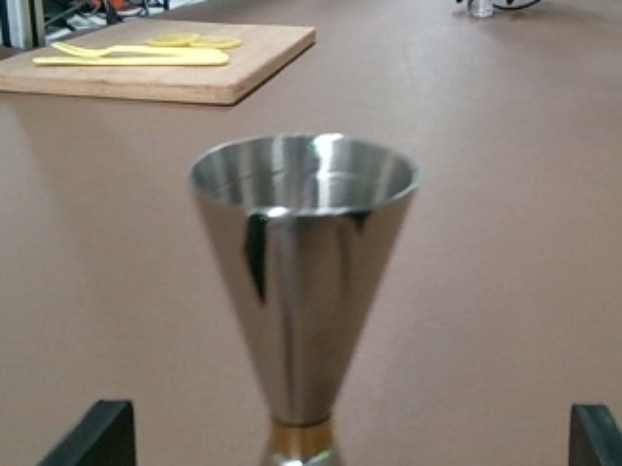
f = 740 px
**Question:** Tell me whether the hand should shift up or down, as the wrist camera sees it, to point at the jigger @ (309, 253).
**Answer:** Up, in the camera frame.

